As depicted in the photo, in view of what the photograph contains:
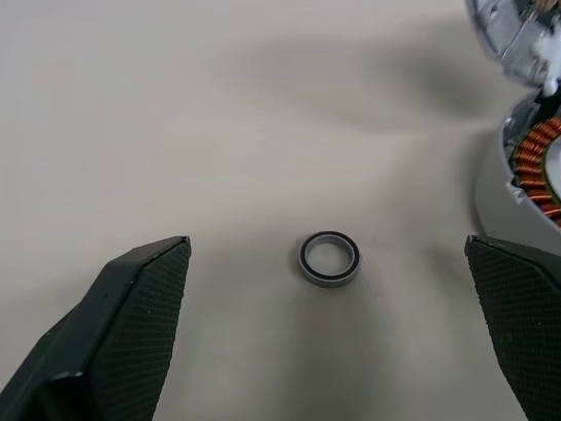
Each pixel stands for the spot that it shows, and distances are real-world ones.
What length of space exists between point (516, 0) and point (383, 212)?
0.081m

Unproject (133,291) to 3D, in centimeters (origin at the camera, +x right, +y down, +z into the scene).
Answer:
(-2.5, 1.4, 6.9)

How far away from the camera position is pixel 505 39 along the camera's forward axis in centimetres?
12.9

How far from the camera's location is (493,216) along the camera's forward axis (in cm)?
12.4

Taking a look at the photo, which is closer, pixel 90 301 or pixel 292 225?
pixel 90 301

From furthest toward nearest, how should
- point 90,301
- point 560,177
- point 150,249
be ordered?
point 560,177 → point 150,249 → point 90,301

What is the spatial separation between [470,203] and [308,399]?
89mm

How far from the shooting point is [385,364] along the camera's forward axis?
0.349ft

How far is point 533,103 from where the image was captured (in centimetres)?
13.9

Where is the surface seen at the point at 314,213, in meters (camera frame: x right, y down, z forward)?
(0.012, 0.001, 0.142)

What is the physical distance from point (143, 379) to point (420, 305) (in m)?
0.080

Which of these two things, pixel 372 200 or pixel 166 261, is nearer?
pixel 166 261

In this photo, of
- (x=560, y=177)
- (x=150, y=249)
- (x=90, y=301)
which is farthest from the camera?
(x=560, y=177)

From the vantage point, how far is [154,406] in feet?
0.252

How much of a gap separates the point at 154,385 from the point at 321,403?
1.78 inches

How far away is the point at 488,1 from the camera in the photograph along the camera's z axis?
0.124 meters

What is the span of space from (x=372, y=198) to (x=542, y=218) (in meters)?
0.055

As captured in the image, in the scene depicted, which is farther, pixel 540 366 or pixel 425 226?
pixel 425 226

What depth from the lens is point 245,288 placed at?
124 millimetres

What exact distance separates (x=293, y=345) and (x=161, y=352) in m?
0.042

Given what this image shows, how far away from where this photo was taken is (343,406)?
10.1cm

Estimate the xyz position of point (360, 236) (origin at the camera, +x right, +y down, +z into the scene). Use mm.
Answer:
(27, 9, 135)

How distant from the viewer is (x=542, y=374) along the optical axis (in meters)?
0.068
